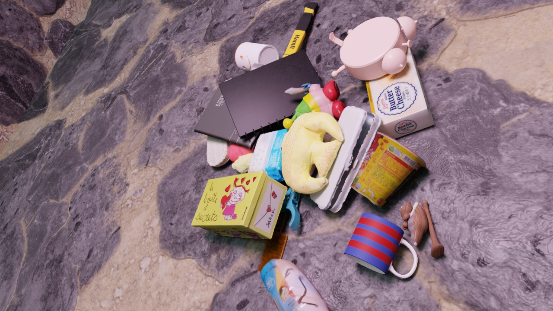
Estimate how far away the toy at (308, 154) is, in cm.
79.5
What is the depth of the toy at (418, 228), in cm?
65.3
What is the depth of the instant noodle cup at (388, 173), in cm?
71.6
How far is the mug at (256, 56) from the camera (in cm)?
113.6
